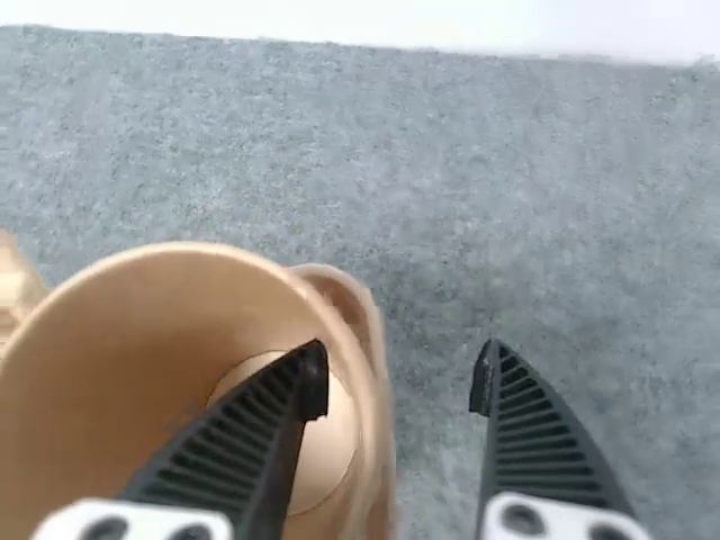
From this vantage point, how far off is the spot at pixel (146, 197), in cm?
33.8

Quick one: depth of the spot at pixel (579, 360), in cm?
27.5

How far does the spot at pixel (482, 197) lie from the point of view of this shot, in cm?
31.8

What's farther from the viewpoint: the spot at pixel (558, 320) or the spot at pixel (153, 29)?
spot at pixel (153, 29)

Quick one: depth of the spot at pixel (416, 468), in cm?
25.9

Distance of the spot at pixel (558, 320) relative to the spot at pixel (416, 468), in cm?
11.2

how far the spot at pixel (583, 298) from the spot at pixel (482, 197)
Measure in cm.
8.4

